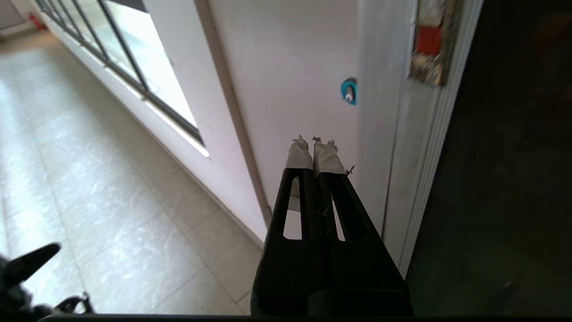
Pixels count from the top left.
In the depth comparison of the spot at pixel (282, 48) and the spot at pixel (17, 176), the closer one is the spot at pixel (282, 48).
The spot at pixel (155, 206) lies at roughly 7 ft from the camera.
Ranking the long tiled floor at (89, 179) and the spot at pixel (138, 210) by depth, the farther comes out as the long tiled floor at (89, 179).
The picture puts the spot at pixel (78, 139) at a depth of 9 ft.
